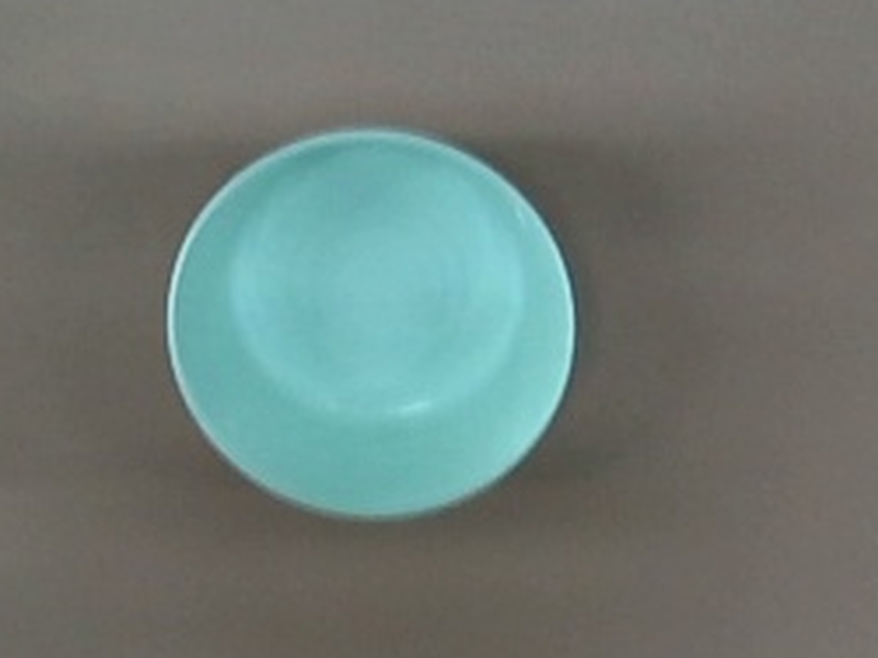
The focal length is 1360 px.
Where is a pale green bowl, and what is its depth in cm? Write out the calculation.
Location: (369, 292)
Endpoints: (169, 323), (571, 323)
Apparent span = 571 - 169 = 402 px
Actual span ≈ 12.3 cm
Depth = focal length * actual span / apparent span = 1360 * 12.3 / 402 = 41.6 cm
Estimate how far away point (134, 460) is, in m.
0.466
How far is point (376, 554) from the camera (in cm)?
48.7
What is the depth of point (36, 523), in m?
0.476
